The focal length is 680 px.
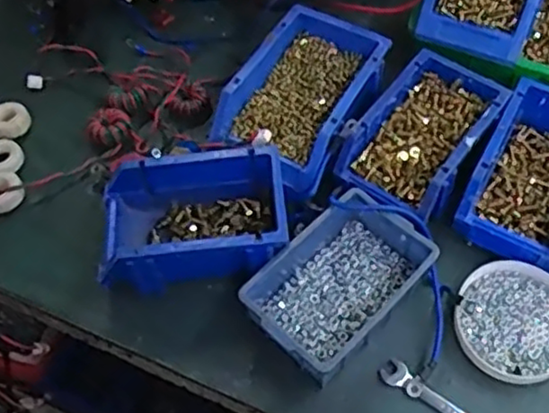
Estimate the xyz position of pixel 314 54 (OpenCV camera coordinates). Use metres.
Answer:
(0.042, -0.161, 0.707)

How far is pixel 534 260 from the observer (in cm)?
58.2

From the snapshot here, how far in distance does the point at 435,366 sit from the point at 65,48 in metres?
0.524

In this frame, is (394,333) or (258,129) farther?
(258,129)

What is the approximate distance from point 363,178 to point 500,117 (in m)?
0.141

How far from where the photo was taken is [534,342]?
56.5cm

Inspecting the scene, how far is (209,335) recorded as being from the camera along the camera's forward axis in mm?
603

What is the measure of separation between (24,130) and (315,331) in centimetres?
37.7

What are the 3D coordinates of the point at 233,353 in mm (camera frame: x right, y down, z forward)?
(-34, 124, 588)

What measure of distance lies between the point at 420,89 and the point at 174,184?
257 mm

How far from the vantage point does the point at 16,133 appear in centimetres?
71.9

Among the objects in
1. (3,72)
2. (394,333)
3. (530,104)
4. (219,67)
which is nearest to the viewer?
(394,333)

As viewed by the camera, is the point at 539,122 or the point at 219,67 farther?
the point at 219,67

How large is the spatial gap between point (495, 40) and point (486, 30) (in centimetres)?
1.4

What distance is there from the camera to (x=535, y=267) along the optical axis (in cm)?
59.2

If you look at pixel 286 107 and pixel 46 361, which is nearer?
pixel 286 107

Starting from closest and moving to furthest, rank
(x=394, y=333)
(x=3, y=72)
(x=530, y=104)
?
(x=394, y=333), (x=530, y=104), (x=3, y=72)

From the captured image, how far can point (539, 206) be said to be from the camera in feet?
2.029

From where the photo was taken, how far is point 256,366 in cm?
57.7

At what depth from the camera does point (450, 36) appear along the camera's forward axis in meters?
0.662

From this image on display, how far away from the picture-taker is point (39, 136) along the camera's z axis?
0.727m

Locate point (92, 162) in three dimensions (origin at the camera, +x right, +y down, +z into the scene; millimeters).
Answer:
(-179, -44, 688)

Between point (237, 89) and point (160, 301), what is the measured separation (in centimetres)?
21.2
